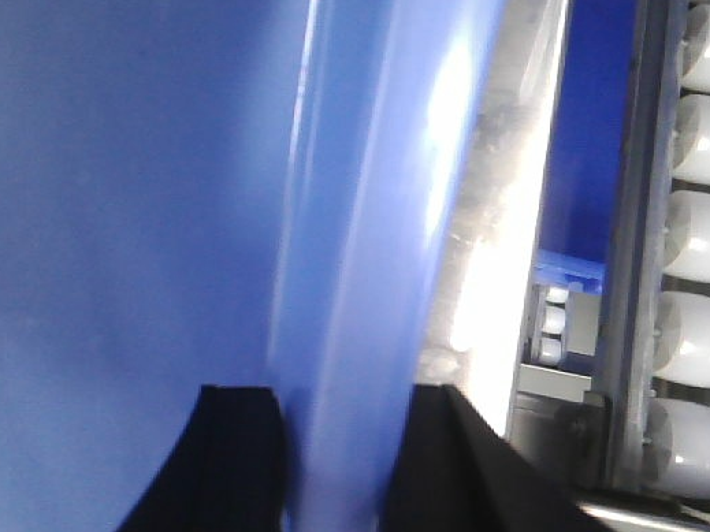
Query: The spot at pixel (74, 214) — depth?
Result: approximately 168mm
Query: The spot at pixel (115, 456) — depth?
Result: approximately 168mm
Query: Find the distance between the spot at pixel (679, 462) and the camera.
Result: approximately 218mm
